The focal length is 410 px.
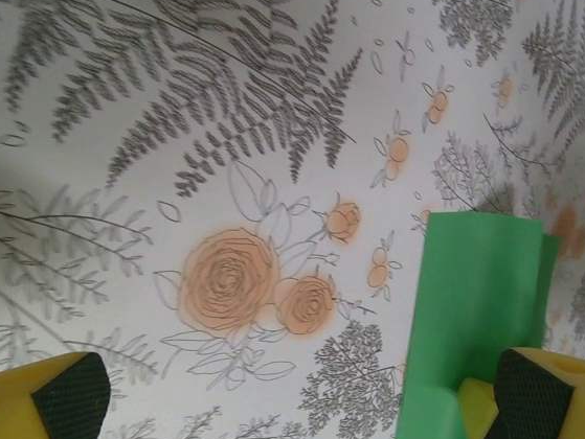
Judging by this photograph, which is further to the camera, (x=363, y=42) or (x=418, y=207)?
(x=418, y=207)

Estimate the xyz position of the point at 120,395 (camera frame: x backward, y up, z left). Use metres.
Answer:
(-0.136, -0.059, 0.058)

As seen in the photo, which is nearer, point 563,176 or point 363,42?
point 363,42

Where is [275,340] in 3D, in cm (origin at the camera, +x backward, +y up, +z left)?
(-17.0, -5.0, 0.7)

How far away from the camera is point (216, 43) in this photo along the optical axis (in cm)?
13.1

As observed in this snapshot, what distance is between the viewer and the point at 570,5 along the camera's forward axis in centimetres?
25.8

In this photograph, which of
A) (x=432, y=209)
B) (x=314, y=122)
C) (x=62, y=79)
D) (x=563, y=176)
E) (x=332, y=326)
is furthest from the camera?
(x=563, y=176)

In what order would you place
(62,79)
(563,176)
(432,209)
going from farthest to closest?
(563,176)
(432,209)
(62,79)

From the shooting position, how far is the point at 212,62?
132 mm

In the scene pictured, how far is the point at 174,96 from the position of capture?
0.13 m

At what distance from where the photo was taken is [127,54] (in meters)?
0.12

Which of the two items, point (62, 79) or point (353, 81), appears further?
point (353, 81)

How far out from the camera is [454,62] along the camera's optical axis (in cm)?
20.2

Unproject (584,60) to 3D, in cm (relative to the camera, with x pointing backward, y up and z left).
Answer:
(-28.5, 11.3, -20.6)

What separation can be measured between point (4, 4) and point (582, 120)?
0.35 m

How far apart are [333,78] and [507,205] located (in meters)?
0.16

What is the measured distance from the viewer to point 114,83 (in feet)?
0.38

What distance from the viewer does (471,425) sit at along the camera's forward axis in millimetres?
229

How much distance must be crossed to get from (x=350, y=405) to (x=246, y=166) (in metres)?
0.14

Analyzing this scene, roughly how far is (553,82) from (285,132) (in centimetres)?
21.4

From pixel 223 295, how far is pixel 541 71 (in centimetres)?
24.1

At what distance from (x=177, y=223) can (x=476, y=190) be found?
178 millimetres

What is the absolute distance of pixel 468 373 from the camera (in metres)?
0.24
